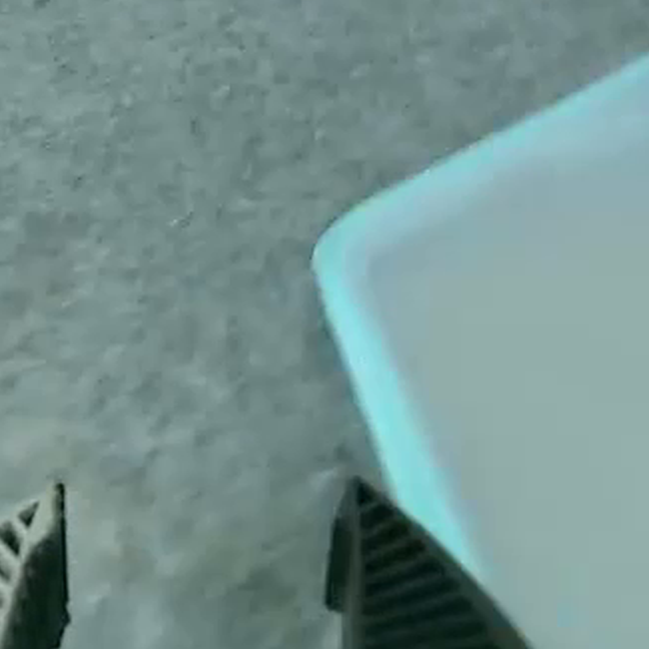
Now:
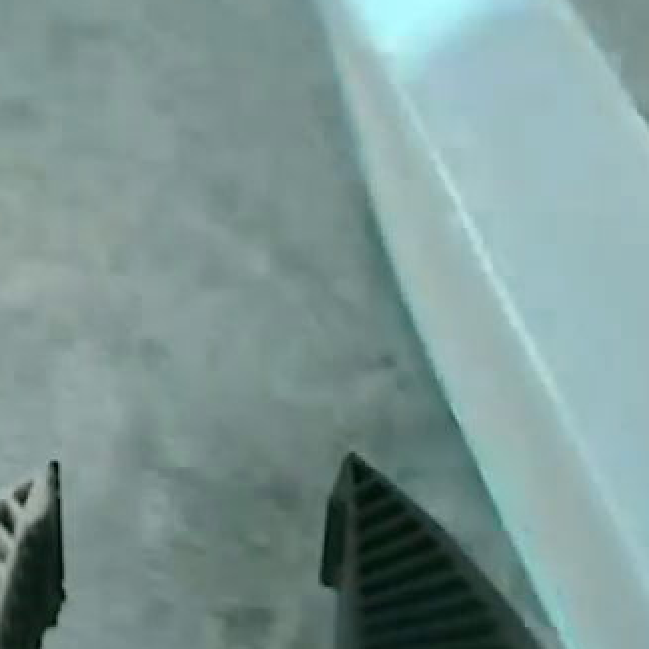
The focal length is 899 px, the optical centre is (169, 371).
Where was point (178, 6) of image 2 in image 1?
[104, 156]
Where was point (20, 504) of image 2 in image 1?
on the gripper
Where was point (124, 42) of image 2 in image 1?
[62, 193]
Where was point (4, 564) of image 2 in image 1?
on the gripper
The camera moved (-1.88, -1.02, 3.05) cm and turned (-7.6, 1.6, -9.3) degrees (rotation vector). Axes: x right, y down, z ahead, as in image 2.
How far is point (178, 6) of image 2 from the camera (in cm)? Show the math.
Same point in image 1: (104, 156)
Lens distortion: small
With the camera's turn undone = (104, 156) rotated by (7.6, -1.6, 9.3) degrees = (123, 15)
Parallax in x = 123 − 178 = -55 px
Pixels from centre = 123 − 169 = -46 px
Depth = (focal length × move right − pixels from centre × move ahead) / parallax = (899 × (-1.88) − (-46) × 3.05) / (-55) = (-1690.12 − (-140.3)) / (-55) = -1549.82 / (-55) = 28.2 cm
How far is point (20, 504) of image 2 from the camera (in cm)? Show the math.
Same point in image 1: it moves with the camera, so can't triangulate
Depth by eye ≈ 12.2 cm
